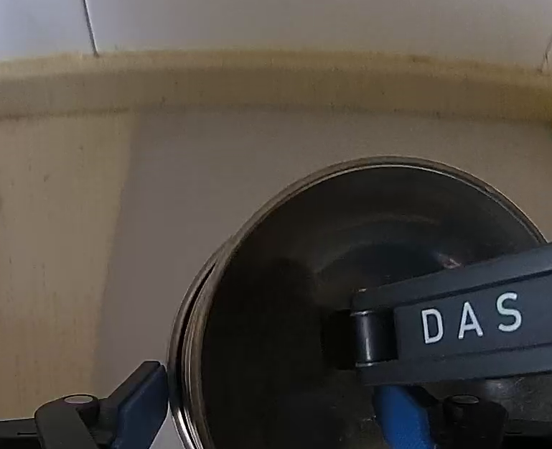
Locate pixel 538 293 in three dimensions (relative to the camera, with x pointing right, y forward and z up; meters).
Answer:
(0.036, 0.066, -0.009)

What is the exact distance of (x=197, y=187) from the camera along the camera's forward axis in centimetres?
31.6

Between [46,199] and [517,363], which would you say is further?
[46,199]

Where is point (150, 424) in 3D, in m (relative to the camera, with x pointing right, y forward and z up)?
(-0.028, 0.109, -0.044)

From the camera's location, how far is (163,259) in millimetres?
287

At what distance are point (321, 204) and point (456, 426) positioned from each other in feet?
0.218

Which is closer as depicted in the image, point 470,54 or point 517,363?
point 517,363

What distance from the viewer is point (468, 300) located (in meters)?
0.078

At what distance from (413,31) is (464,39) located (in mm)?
35

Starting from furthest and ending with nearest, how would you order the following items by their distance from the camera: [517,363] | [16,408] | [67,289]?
[67,289] → [16,408] → [517,363]

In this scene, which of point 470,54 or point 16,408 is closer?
point 16,408

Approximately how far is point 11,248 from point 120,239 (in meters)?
0.071

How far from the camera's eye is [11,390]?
23.8 centimetres

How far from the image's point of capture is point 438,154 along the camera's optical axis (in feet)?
1.089

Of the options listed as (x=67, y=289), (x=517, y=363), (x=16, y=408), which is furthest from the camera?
(x=67, y=289)

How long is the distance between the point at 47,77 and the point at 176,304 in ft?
0.610

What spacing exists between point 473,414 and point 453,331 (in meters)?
0.022

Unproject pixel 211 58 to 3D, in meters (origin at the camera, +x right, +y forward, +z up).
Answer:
(-0.042, 0.330, 0.107)

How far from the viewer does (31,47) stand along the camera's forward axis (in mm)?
326

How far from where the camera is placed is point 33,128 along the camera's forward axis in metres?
0.352

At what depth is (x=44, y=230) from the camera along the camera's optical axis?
0.986 ft

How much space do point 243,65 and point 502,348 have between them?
28.6 centimetres

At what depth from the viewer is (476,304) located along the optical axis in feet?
0.252
